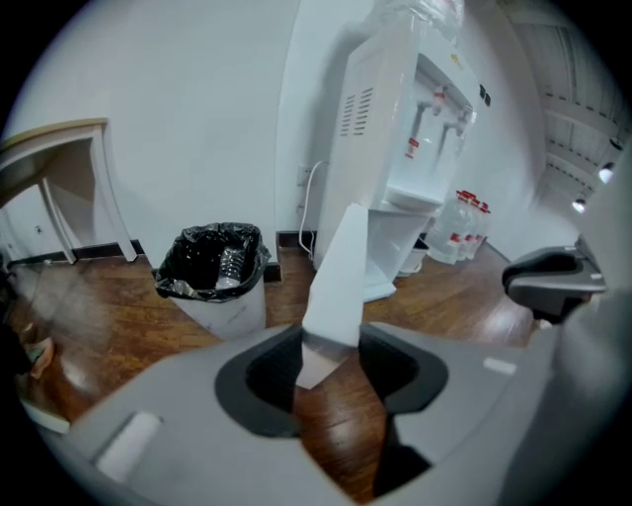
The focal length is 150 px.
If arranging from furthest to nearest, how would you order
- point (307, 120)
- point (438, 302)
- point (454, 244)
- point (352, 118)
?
point (454, 244), point (438, 302), point (307, 120), point (352, 118)

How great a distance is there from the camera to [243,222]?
0.41 metres

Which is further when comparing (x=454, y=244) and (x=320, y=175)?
(x=454, y=244)

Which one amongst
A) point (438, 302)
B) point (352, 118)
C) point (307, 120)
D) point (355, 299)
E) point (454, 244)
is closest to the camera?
point (355, 299)

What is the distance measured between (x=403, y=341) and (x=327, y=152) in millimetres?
676

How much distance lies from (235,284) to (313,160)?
21.70 inches

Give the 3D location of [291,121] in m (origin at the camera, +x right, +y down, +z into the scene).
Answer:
(-0.108, -0.495, 0.453)

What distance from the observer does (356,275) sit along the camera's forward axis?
0.14 metres

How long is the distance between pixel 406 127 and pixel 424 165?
0.376 feet

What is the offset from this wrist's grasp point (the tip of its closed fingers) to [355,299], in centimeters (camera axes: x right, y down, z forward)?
(2.2, -1.2, 0.9)

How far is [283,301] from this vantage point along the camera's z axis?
0.52 metres

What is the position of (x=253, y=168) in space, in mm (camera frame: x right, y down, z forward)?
(-173, -214, 337)

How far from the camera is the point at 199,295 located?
198 millimetres

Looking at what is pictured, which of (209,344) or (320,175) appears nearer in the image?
(209,344)

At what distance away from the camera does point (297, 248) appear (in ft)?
2.54

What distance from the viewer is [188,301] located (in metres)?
0.22

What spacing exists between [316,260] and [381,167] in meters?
0.44

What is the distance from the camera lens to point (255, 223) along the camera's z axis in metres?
0.43

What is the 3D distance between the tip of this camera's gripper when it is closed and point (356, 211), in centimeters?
19.8

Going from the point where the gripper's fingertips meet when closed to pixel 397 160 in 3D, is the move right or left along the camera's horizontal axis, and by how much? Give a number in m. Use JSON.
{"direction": "right", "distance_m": 0.157}

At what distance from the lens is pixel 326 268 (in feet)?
0.46

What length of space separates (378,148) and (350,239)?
209 mm

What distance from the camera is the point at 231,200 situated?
1.201 feet

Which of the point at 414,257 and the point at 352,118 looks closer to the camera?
the point at 352,118

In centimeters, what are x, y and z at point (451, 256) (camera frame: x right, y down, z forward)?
(95.1, 4.0, 86.6)

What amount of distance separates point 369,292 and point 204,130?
72.3cm

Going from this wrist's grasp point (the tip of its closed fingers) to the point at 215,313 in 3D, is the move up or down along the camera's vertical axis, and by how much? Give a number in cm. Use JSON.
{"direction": "down", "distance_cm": 7.5}
